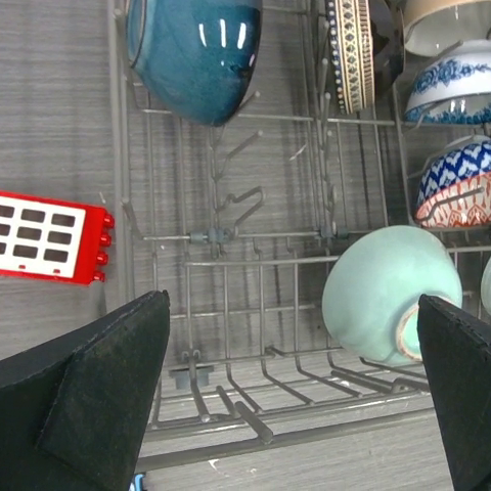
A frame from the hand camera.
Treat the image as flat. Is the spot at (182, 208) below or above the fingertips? above
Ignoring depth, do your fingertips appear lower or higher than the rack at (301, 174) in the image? lower
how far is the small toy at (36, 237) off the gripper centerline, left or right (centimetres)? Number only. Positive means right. -20.1
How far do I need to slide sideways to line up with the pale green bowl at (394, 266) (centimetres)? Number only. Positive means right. 7.3
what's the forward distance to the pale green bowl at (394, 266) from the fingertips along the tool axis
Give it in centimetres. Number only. 11.8
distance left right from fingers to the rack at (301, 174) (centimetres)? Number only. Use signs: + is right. 0.4
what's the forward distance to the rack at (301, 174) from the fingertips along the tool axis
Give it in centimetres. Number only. 25.5
